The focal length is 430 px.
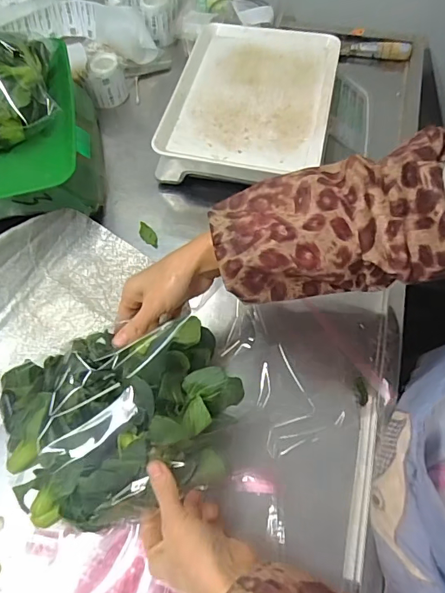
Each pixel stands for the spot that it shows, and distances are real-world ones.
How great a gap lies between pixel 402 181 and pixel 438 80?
66.3 centimetres

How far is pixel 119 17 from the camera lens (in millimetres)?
671

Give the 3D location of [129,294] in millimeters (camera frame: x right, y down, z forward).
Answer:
(-94, -4, 433)

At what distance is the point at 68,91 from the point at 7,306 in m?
0.297

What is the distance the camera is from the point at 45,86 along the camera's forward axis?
512mm

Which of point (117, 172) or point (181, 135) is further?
point (117, 172)

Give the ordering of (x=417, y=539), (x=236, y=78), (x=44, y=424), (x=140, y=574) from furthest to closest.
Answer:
(x=236, y=78)
(x=140, y=574)
(x=44, y=424)
(x=417, y=539)

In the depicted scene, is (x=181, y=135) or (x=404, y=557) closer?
(x=404, y=557)

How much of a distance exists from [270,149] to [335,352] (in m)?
0.258

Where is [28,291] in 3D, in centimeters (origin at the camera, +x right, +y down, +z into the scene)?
(-24.4, -0.7, 52.7)

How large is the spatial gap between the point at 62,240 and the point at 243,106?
11.92 inches

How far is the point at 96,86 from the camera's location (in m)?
0.656

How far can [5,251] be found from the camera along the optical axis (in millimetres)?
511

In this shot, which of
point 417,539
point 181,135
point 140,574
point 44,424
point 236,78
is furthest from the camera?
point 236,78

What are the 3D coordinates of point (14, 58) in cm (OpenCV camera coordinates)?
(-25.2, -29.0, 48.4)

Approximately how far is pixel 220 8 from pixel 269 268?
0.572 metres

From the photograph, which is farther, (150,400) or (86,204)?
(86,204)

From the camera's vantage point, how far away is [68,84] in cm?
56.4

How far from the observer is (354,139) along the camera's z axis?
0.601m

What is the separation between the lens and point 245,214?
38.9cm

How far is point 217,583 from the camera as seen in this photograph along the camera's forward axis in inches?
12.11

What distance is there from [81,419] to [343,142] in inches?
18.90

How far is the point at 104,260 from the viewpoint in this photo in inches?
21.96
